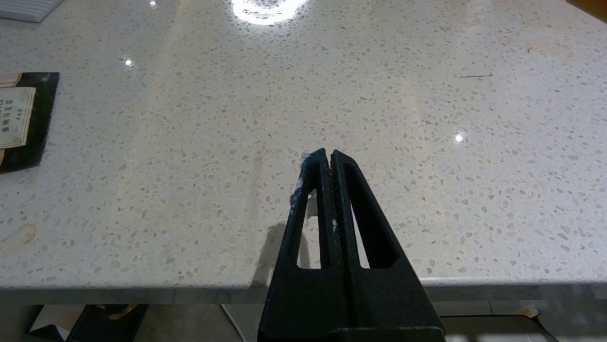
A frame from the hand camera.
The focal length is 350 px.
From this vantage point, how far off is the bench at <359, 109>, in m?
0.241

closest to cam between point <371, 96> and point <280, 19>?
point <371, 96>

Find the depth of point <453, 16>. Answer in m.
0.302

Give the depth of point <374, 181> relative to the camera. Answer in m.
0.209

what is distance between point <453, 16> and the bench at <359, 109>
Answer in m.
0.142

